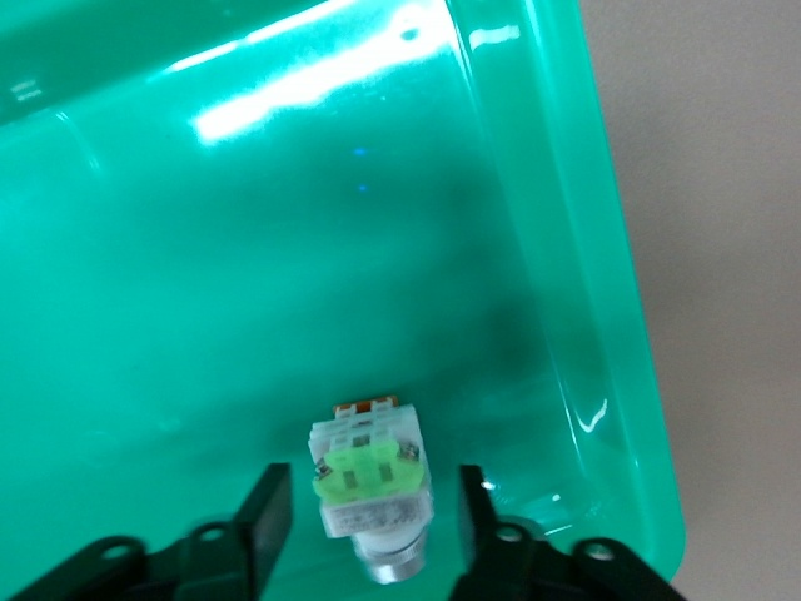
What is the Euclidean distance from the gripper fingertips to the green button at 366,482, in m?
0.009
